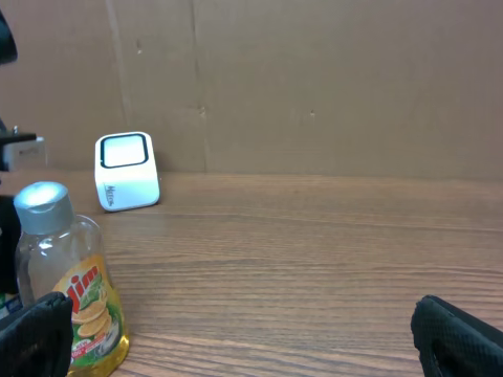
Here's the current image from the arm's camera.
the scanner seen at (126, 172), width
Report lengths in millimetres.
88 mm, roughly.

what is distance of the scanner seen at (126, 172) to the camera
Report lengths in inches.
Close to 20.2 in.

